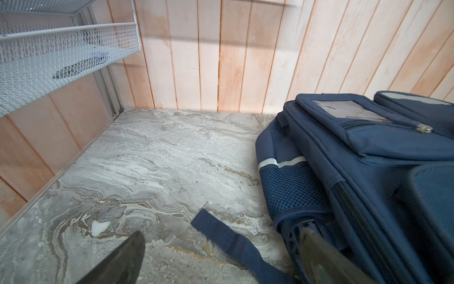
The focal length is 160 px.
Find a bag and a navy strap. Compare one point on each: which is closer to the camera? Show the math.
Bag: pixel (352, 158), depth ≈ 15.3 cm
Navy strap: pixel (232, 241), depth ≈ 18.6 cm
Comparison: 15.3 < 18.6
Closer to the camera: bag
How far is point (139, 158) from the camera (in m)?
0.287
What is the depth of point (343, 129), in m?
0.169
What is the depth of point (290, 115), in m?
0.244
